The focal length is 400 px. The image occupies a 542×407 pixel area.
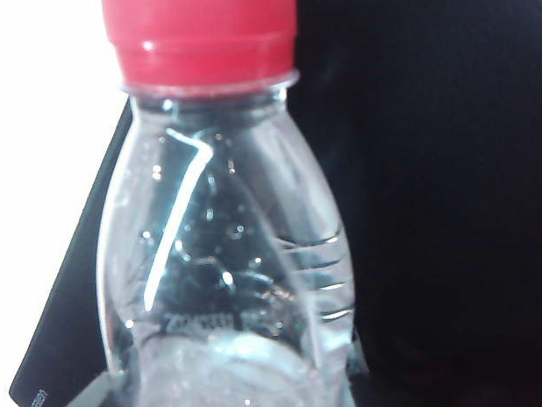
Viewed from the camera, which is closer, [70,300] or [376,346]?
[376,346]

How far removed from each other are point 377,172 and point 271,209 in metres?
0.036

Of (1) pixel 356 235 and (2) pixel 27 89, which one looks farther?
(2) pixel 27 89

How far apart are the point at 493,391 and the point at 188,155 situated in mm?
114

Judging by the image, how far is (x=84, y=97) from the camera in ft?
0.431

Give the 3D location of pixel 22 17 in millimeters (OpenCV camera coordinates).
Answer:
(-79, -59, 127)

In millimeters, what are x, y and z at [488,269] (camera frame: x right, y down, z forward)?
(55, 17, 101)

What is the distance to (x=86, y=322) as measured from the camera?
190 millimetres

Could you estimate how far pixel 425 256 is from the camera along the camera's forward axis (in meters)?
0.106

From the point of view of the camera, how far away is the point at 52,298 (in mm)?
195

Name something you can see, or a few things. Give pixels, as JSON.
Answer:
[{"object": "clear bottle", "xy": [217, 253]}]

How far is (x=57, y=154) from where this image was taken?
0.490ft

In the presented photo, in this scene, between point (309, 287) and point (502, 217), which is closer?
point (502, 217)

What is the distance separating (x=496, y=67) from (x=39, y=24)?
0.130 m

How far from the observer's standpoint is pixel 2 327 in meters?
0.234

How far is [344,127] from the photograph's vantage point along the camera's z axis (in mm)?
100

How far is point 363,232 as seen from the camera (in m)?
0.111

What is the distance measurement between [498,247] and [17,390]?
0.988 feet
